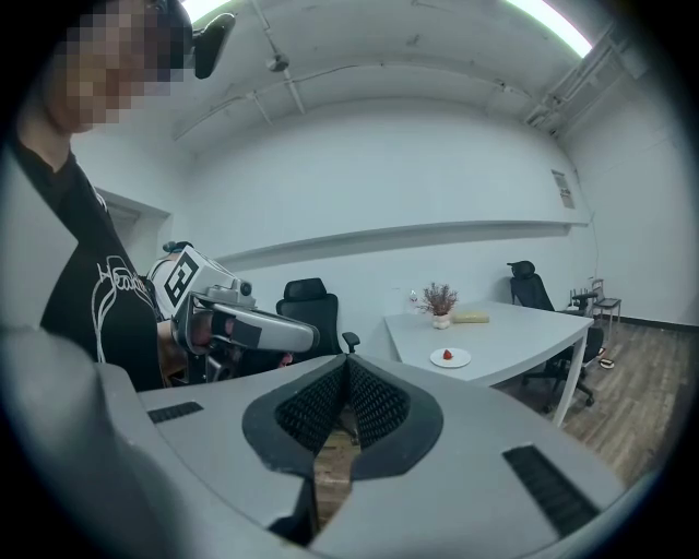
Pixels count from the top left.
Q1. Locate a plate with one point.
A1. (x=459, y=358)

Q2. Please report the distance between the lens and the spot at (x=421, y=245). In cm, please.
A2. Around 139 cm.

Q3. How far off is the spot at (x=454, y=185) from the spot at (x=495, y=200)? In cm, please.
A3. Around 45 cm.

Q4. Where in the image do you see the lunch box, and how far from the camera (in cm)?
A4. Not visible.

